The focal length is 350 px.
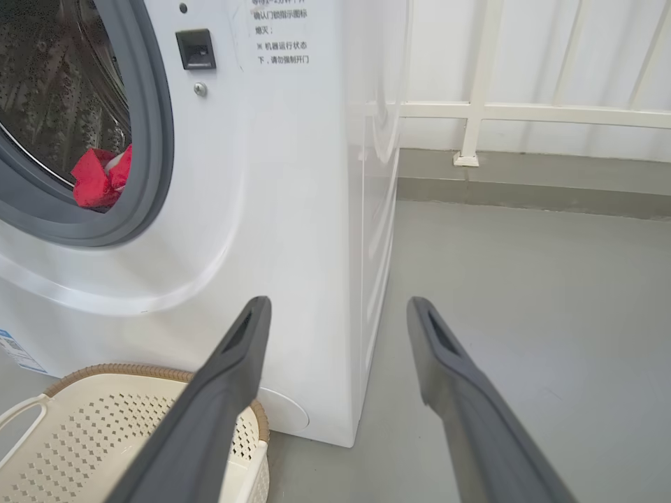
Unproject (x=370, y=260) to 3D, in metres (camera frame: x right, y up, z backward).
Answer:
(0.037, -0.010, -0.367)

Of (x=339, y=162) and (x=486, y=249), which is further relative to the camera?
(x=486, y=249)

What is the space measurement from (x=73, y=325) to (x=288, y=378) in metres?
0.283

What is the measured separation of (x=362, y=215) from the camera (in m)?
0.283

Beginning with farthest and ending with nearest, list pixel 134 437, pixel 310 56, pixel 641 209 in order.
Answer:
pixel 641 209 → pixel 134 437 → pixel 310 56

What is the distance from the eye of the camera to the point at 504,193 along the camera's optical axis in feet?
3.278

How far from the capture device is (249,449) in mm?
414

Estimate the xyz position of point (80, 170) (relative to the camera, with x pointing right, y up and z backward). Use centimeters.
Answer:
(-29.1, 9.3, -39.0)

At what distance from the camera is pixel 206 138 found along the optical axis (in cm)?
24.6

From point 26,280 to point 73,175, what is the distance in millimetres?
139

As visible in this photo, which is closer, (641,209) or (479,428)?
(479,428)

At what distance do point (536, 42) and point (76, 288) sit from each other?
3.944ft

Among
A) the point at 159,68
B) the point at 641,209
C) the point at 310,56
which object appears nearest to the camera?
the point at 310,56

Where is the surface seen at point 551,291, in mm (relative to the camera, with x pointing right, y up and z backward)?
(448, -83, -709)

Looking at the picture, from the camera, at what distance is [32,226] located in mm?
351

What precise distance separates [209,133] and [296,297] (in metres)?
0.141

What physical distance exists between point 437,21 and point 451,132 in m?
0.309

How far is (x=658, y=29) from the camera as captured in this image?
851 mm

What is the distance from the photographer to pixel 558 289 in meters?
0.716

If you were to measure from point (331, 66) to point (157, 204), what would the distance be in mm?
193

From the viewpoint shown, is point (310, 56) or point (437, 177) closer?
point (310, 56)

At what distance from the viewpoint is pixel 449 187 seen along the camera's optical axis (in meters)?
1.029

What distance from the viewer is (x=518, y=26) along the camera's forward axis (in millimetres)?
967
